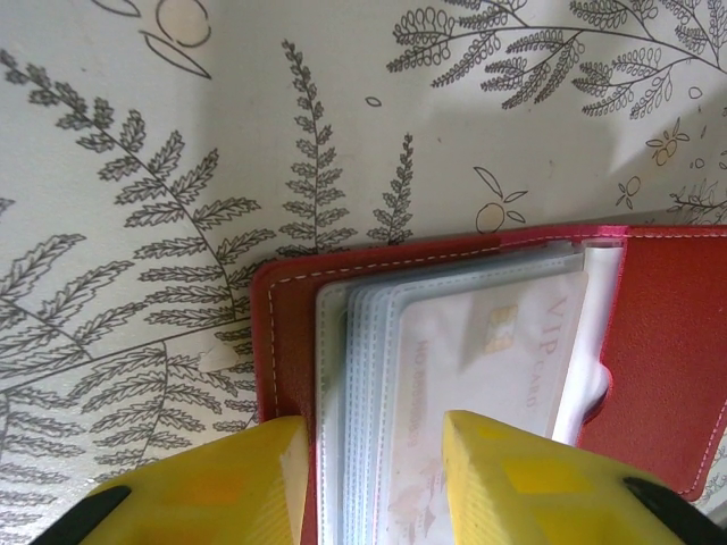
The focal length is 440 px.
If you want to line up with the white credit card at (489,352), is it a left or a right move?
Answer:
I'm going with right.
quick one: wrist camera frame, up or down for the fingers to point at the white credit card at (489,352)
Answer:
Direction: up.
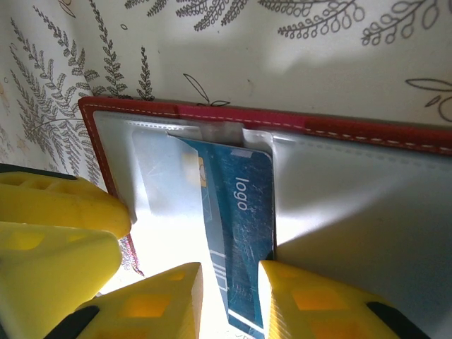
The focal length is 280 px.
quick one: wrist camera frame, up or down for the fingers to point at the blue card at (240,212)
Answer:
Direction: up.
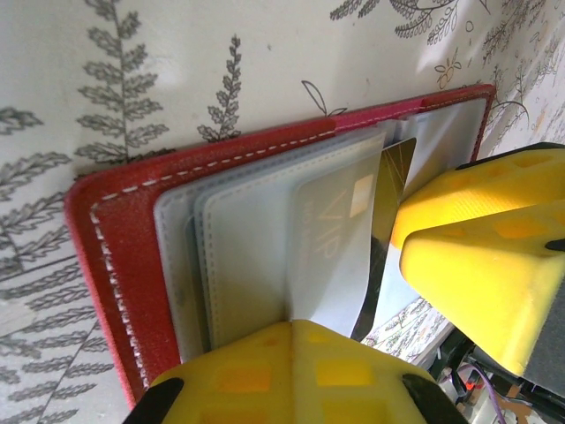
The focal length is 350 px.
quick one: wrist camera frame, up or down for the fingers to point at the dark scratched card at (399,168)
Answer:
Direction: up.
